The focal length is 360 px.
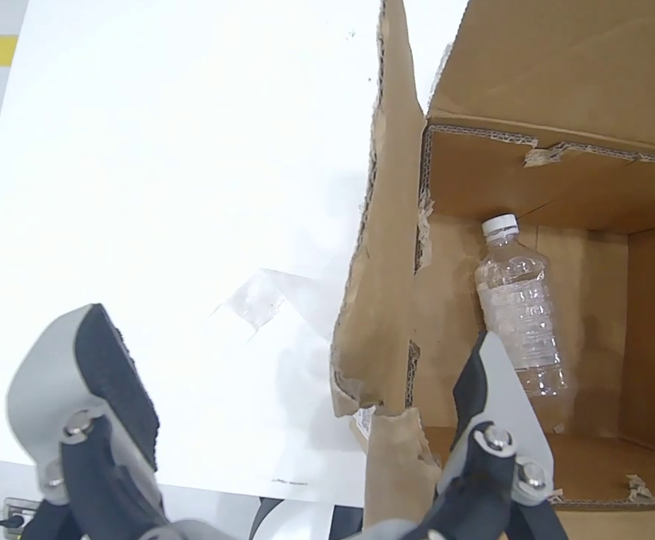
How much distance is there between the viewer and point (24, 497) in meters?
0.807

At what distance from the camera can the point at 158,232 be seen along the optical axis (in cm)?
36.5

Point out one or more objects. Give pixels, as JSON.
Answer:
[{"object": "clear scrap", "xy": [254, 295]}]

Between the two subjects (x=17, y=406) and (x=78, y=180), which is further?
(x=78, y=180)

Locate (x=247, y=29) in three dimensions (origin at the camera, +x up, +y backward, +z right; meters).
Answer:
(0.261, -0.406, -0.087)

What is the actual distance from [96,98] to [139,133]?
0.064 metres

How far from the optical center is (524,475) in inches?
3.15

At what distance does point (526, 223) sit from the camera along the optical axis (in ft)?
1.304

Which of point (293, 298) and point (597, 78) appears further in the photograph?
point (293, 298)

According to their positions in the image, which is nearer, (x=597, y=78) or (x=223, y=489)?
(x=597, y=78)

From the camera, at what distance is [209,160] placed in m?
0.382

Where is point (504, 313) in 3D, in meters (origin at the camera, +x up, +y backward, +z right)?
(-0.042, -0.351, 0.169)

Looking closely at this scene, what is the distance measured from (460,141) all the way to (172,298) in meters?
0.289

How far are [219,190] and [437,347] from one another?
0.282 meters

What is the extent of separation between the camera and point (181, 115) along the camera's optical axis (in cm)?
38.5

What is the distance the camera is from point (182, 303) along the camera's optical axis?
14.04 inches

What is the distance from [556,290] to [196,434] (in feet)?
1.341

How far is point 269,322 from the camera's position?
14.32 inches
